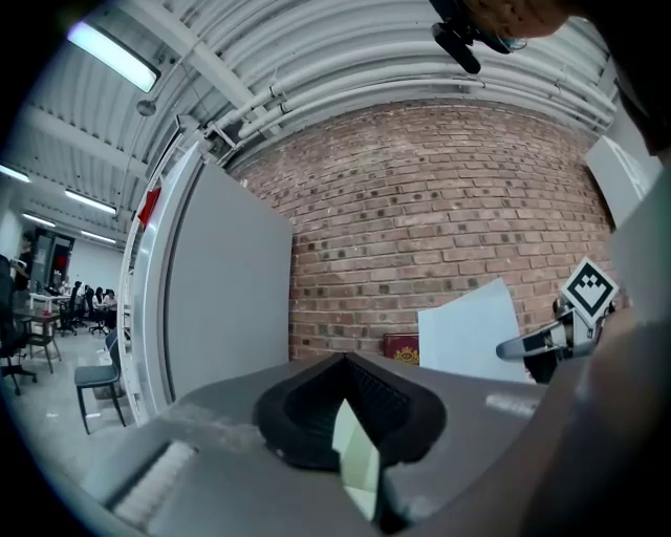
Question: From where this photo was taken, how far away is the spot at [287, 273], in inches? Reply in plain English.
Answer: The camera sees the spot at [287, 273] at a depth of 27.8 inches.

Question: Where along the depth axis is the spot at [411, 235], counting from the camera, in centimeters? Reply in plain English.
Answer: From the viewpoint of this photo, the spot at [411, 235] is 62.7 centimeters away.

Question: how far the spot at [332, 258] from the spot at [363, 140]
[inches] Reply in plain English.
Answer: The distance of the spot at [332, 258] from the spot at [363, 140] is about 31.0 inches.

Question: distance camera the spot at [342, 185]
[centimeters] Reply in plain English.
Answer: From the lens, the spot at [342, 185] is about 79.8 centimeters away.

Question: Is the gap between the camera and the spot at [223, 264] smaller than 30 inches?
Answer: Yes

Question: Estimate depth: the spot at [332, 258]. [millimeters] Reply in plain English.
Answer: The distance from the camera to the spot at [332, 258] is 736 millimeters.

